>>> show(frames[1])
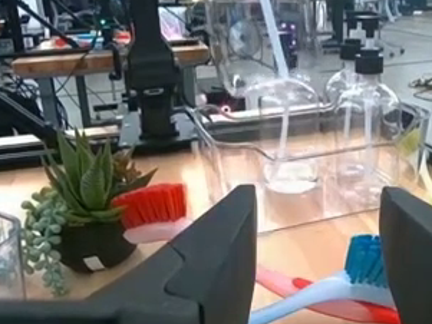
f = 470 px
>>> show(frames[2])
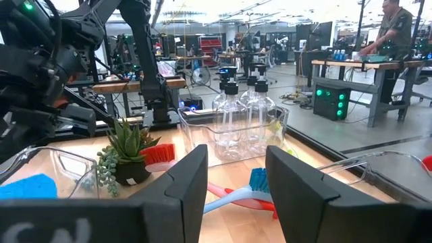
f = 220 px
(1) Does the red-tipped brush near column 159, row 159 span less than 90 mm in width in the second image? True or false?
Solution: true
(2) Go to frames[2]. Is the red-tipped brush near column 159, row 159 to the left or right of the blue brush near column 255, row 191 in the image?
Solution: left
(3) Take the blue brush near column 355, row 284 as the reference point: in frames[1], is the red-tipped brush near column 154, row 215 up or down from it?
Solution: up
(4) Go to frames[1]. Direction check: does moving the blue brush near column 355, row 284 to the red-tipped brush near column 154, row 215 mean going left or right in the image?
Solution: left
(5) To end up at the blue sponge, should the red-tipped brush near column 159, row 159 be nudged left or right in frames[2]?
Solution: left
